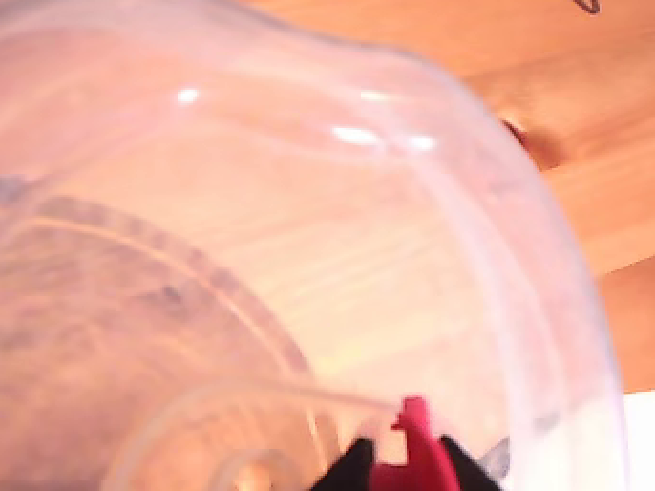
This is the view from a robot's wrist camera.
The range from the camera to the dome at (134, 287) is 26.9 cm.
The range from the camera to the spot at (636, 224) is 34.3 cm.
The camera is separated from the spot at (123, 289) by 26.7 cm.
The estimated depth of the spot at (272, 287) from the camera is 28.5 cm.
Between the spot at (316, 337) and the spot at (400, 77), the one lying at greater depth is the spot at (400, 77).
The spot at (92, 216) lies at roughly 27.2 cm from the camera.
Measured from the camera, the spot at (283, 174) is 30.1 cm away.
